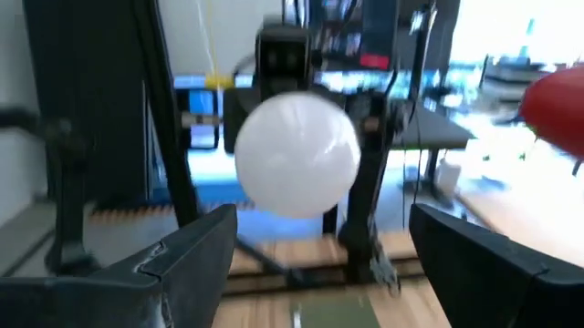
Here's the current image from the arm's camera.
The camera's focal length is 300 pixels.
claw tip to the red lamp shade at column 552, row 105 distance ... 15.5 cm
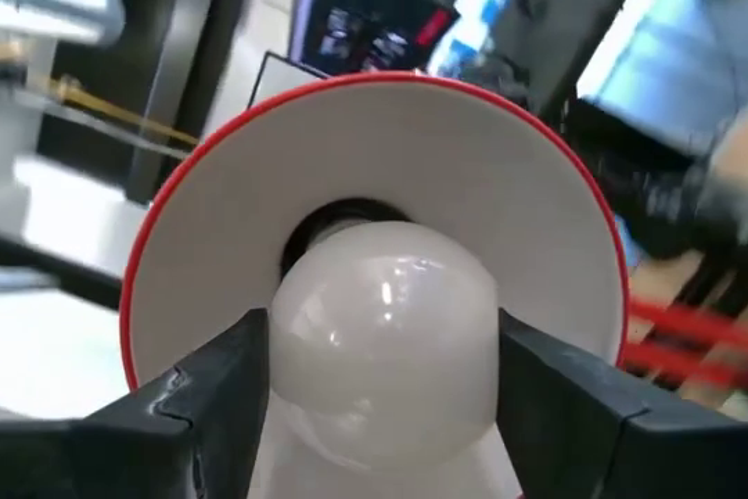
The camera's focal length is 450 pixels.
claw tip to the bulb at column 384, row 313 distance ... 1.5 cm
